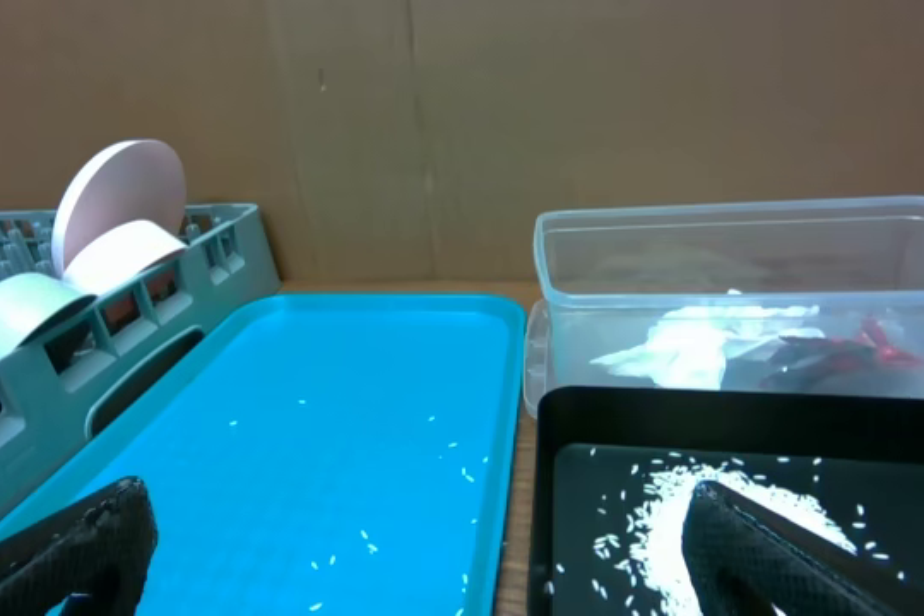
How far forward is the black tray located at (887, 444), measured from the fingertips along where the gripper points in cm? Round it. Leave out the unit.
Answer: 19
Determine if the black tray is positioned left of the end effector. Reply YES or NO.
Answer: NO
